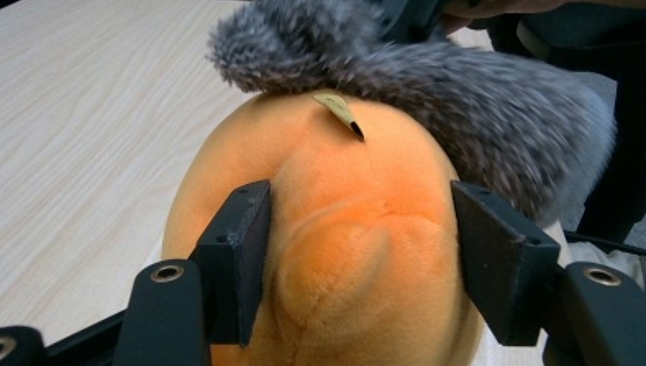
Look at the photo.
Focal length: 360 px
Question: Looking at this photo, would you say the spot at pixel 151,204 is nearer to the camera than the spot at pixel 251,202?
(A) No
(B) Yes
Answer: A

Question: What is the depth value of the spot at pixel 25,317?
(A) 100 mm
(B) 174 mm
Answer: B

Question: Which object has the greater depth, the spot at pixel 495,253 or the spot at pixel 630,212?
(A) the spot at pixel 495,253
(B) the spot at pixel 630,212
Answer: B

